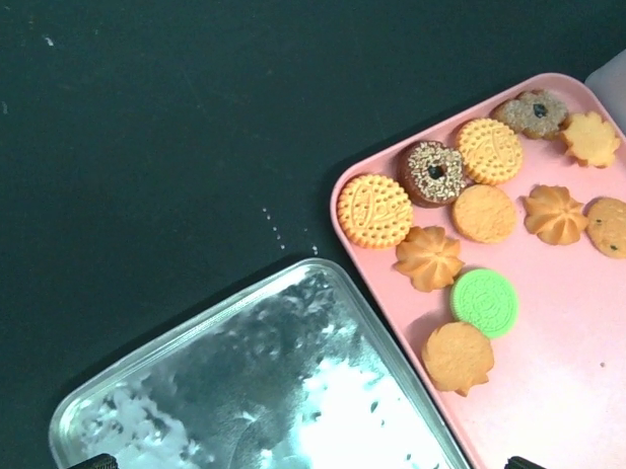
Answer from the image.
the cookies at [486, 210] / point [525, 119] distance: 3.0 in
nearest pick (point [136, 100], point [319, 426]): Point [319, 426]
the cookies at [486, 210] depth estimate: 11.4 in
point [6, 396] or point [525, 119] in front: Point [6, 396]
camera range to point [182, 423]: 9.6 in
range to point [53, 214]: 10.5 in
